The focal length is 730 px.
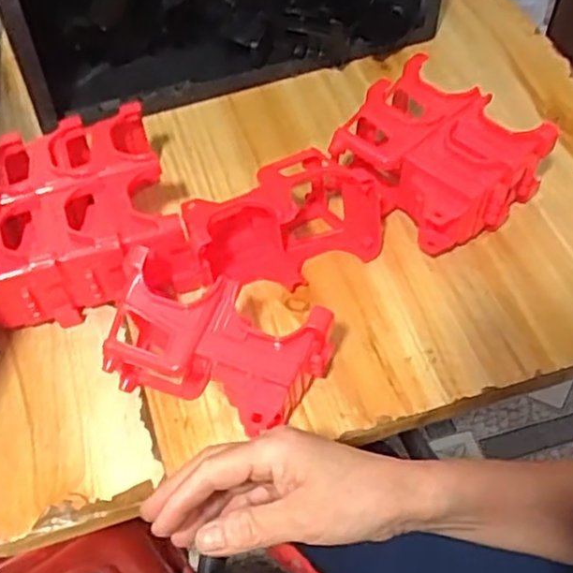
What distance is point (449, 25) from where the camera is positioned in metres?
0.837

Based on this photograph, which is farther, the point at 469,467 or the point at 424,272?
the point at 424,272

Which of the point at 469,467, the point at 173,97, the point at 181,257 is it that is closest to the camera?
the point at 469,467

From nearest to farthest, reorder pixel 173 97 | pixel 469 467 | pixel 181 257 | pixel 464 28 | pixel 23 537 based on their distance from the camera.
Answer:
pixel 469 467, pixel 23 537, pixel 181 257, pixel 173 97, pixel 464 28

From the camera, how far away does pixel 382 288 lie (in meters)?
0.603

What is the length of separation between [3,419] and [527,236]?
1.492ft

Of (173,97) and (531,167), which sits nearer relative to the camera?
(531,167)

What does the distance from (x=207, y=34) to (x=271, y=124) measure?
0.118 metres

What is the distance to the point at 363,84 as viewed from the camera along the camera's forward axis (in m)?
0.767

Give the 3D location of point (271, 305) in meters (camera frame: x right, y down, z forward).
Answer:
(-0.012, 0.016, 0.584)

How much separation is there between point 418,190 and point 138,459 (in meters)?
0.303

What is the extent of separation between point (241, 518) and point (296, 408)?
0.160 metres

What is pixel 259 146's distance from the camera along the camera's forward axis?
0.709 m

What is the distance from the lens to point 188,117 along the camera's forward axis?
2.379ft

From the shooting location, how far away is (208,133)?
0.705 meters

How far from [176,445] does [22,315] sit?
0.153m

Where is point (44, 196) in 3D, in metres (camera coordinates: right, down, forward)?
(-0.184, -0.068, 0.563)

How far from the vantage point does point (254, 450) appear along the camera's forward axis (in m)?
0.377

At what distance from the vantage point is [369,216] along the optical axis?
1.940 ft

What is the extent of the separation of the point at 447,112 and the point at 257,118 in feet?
0.633

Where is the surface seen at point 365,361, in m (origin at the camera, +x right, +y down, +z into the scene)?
(0.061, 0.058, 0.555)

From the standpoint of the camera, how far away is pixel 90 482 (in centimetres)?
49.2

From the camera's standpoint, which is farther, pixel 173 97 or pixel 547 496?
pixel 173 97
